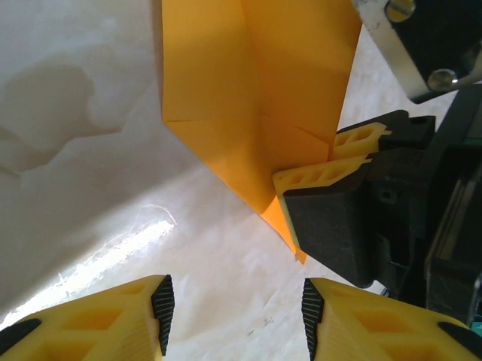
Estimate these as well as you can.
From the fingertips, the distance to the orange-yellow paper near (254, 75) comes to ten centimetres.
